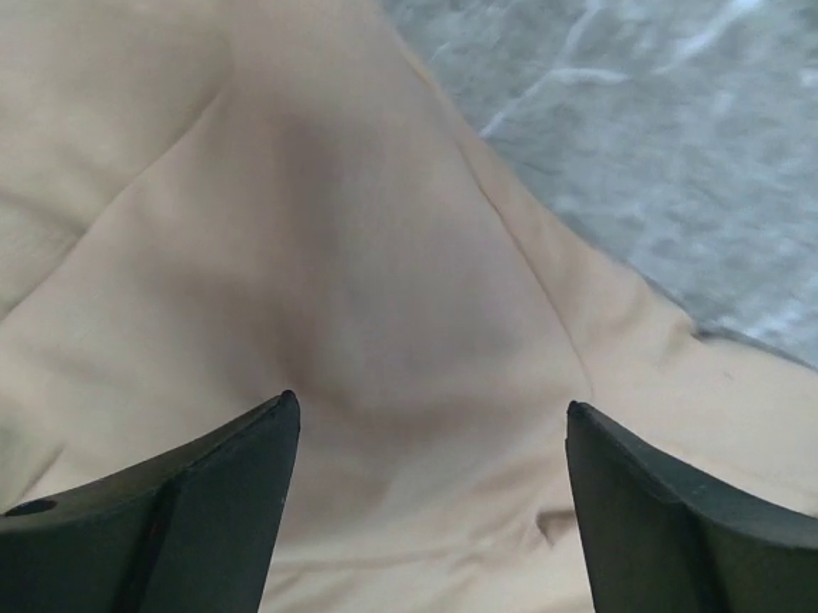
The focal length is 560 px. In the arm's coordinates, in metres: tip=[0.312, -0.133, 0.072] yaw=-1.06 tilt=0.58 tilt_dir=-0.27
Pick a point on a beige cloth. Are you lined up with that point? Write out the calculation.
Beige cloth: pixel (315, 235)
Going straight down, the gripper lands at: (367, 324)
Offset right in the picture ≈ -0.015 m
Offset up in the picture ≈ 0.034 m
Picture right, in the arm's axes = (cos(yaw), sin(yaw)) = (cos(-1.06), sin(-1.06)) = (0.489, -0.872)
Picture up, in the arm's axes = (-sin(yaw), cos(yaw)) = (0.872, 0.489)
Move = offset right × picture right + offset up × picture up = -0.015 × (0.489, -0.872) + 0.034 × (0.872, 0.489) = (0.022, 0.030) m
Goal = tip + move = (0.312, -0.133) + (0.022, 0.030) = (0.334, -0.103) m
Distance to move = √(0.022² + 0.030²) = 0.037 m
Lined up (within 0.02 m)? 0.037 ≥ 0.02, so no
